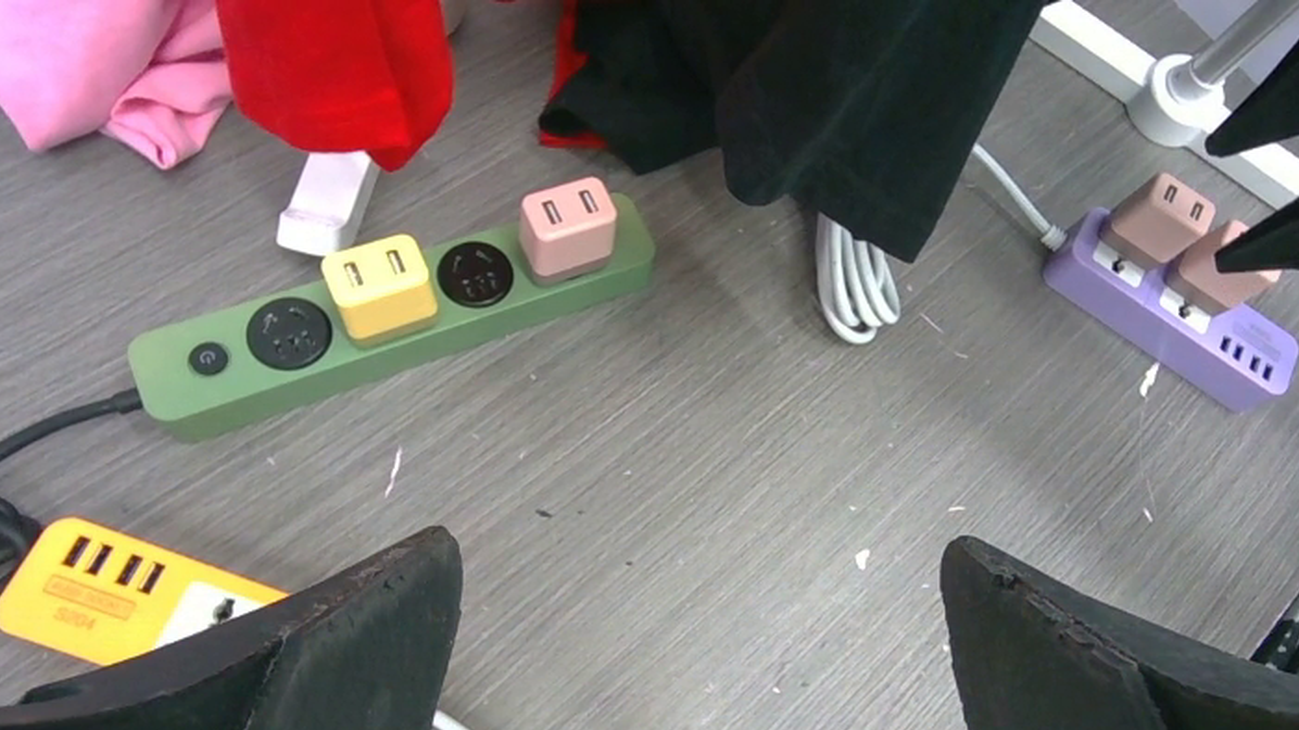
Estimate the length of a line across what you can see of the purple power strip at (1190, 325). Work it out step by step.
True span: about 16.3 cm
Endpoints: (1065, 241), (1287, 390)
Span in the image = sqrt((1287 - 1065)^2 + (390 - 241)^2) = 267 px
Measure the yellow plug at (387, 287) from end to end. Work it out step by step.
True span: about 3.9 cm
Endpoints: (336, 305), (428, 274)
Span in the image = sqrt((428 - 336)^2 + (305 - 274)^2) = 97 px
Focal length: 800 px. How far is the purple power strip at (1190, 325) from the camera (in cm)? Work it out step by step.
Depth = focal length * true span / span in the image = 800 * 16.3 / 267 = 48.8 cm
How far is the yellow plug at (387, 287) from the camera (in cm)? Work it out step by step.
Depth = focal length * true span / span in the image = 800 * 3.9 / 97 = 32.2 cm
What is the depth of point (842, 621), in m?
0.41
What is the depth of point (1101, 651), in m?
0.09
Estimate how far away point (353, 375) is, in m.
0.38
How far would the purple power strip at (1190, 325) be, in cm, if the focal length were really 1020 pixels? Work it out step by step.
Depth = focal length * true span / span in the image = 1020 * 16.3 / 267 = 62.3 cm
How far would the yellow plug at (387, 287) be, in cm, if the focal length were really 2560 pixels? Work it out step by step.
Depth = focal length * true span / span in the image = 2560 * 3.9 / 97 = 102.9 cm
